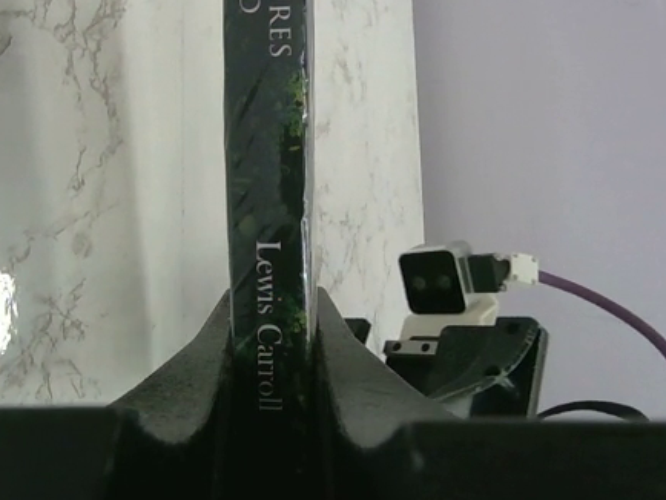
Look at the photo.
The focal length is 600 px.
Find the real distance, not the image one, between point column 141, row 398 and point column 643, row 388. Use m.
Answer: 0.794 m
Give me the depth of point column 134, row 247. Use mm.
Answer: 322 mm
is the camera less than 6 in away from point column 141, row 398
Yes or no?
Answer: yes
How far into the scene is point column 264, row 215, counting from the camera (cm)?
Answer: 9.7 cm
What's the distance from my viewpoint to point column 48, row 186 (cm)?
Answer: 27.1 cm
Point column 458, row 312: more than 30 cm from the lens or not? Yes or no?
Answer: yes
